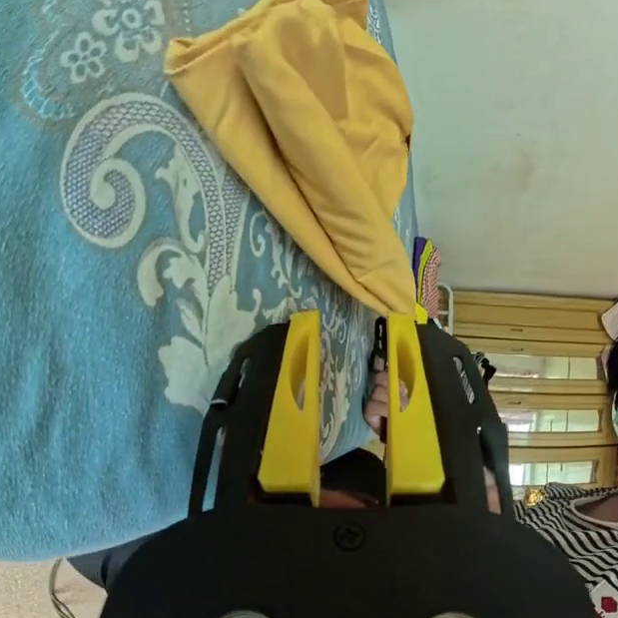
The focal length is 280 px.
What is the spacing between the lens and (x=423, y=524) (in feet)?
0.142

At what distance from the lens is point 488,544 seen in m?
0.036

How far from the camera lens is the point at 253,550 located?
0.043 metres

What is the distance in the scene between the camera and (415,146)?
3.207 ft

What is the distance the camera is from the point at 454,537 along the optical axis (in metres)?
0.039

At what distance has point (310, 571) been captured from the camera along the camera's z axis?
0.127 feet

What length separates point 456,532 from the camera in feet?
0.131
